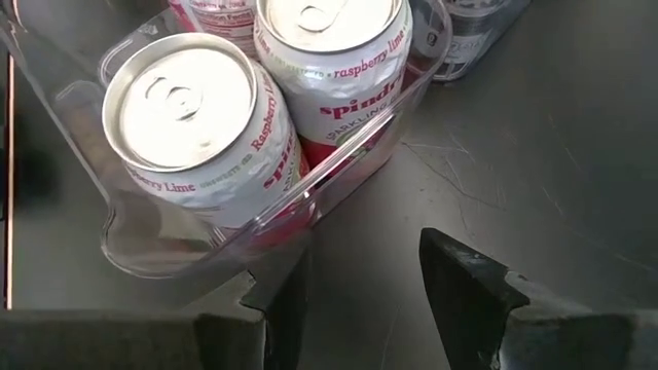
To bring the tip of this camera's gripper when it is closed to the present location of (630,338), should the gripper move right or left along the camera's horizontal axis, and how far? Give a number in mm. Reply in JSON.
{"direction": "right", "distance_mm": 24}

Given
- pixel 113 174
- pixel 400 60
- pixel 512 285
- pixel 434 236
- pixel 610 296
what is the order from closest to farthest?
pixel 512 285 → pixel 434 236 → pixel 400 60 → pixel 610 296 → pixel 113 174

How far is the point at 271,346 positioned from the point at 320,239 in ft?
0.54

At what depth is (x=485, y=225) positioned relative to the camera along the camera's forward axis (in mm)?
220

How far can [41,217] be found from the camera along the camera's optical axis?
245 millimetres

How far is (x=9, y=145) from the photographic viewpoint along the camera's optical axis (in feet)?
0.86

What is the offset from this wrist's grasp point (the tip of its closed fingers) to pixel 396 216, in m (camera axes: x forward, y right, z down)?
(0.118, 0.032, 0.002)

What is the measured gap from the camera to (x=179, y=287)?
0.732 feet

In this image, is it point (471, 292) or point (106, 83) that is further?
point (106, 83)

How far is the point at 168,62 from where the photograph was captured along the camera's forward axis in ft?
0.39

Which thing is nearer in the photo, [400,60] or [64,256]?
[400,60]

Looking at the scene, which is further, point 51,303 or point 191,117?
point 51,303

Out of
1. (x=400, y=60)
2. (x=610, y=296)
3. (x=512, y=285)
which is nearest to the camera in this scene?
(x=512, y=285)

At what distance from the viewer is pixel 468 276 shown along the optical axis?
0.07 meters

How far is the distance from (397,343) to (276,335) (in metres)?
0.16

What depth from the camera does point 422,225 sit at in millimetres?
224

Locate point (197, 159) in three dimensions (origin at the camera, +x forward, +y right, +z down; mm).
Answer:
(107, -44, -9)

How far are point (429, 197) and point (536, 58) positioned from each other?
0.14 metres

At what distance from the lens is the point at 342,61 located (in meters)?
0.12

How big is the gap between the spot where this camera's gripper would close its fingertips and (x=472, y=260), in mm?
37

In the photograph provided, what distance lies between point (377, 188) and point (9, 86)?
322 mm

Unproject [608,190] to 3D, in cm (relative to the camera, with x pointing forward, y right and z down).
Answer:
(22.1, 18.4, 0.3)

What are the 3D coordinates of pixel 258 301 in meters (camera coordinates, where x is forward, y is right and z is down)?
(0.061, -0.014, 0.021)

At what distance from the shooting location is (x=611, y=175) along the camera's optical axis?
0.735ft

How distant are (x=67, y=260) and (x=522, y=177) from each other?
32.6 centimetres

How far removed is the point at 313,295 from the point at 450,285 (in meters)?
0.15

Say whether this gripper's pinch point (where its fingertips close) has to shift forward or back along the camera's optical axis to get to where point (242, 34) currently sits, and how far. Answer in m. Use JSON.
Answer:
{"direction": "forward", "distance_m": 0.047}
